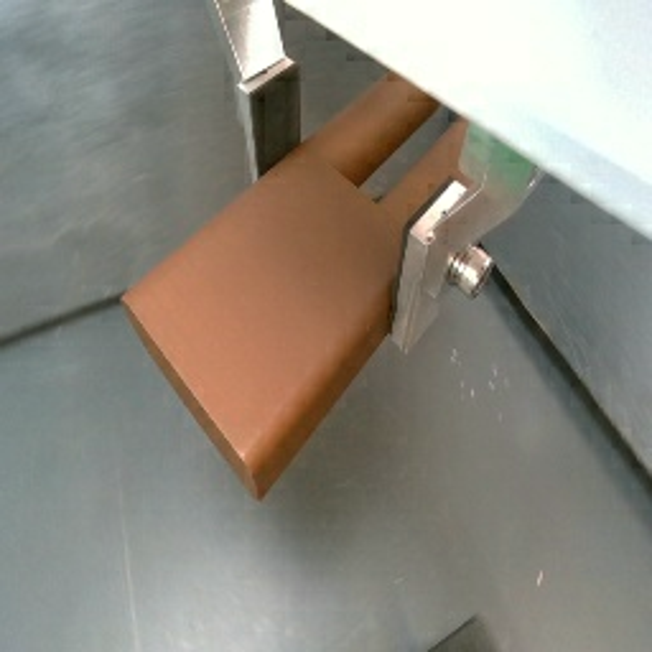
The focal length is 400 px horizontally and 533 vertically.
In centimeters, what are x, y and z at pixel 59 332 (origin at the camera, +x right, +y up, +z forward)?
(-16.5, -0.3, 25.2)

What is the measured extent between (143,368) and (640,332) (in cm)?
27.9

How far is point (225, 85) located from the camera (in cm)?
25.9

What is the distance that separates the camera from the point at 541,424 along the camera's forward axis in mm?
222

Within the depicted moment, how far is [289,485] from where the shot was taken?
20.6 cm

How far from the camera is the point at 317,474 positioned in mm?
209

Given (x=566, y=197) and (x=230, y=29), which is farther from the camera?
(x=566, y=197)

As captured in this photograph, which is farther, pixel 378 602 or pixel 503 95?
pixel 378 602

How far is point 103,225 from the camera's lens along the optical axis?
0.249m

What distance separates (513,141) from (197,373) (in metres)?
0.087

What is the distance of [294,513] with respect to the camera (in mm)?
200

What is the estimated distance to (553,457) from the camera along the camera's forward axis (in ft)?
0.699

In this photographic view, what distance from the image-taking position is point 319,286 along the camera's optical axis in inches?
4.93

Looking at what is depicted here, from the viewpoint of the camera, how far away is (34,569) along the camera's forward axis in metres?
0.187

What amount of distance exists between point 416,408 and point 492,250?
105mm

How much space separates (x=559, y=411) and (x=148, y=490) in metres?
0.228

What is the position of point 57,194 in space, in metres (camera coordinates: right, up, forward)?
(-0.159, 0.060, 0.240)

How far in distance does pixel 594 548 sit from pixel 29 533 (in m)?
0.277

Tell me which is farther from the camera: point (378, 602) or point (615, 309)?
point (615, 309)

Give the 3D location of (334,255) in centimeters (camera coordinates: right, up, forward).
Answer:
(0.5, 1.7, 13.1)

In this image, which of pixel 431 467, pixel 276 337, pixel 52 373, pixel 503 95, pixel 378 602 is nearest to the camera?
pixel 503 95

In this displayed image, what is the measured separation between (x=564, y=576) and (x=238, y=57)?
0.219m

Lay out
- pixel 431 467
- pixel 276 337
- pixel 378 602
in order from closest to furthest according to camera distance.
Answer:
pixel 276 337, pixel 378 602, pixel 431 467
